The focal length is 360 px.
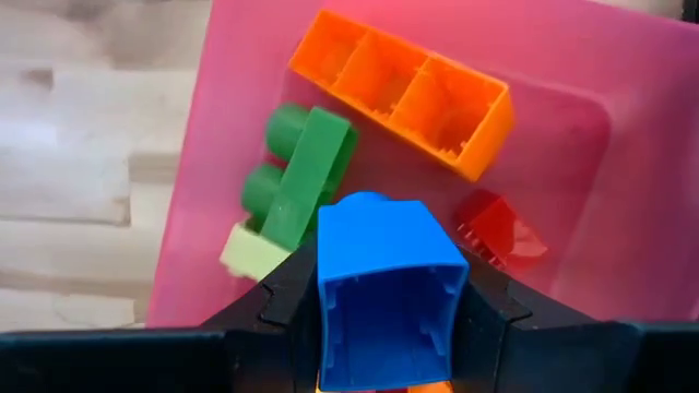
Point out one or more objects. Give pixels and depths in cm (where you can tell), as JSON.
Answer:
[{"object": "blue brick", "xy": [384, 289]}, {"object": "pink tray", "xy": [546, 66], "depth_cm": 17.3}]

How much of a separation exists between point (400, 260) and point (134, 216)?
7.29 inches

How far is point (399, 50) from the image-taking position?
5.75 inches

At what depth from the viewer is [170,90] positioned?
0.193 m

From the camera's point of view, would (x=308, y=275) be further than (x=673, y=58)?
No

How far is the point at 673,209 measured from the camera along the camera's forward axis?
17.2cm

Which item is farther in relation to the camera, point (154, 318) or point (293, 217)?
point (154, 318)

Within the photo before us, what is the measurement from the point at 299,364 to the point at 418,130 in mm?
103

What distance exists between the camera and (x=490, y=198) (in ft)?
0.525

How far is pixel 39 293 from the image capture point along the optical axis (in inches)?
8.45

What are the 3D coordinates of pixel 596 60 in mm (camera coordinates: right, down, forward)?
(120, -65, 171)

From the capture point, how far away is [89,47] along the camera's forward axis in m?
0.194

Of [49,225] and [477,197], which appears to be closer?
[477,197]

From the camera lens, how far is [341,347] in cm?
8.9

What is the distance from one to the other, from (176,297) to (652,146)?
0.264 metres

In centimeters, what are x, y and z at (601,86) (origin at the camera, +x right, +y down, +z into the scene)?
(12.3, -5.3, 17.2)

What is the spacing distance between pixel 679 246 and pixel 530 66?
0.115 metres

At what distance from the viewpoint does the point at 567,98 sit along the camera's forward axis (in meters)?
0.174
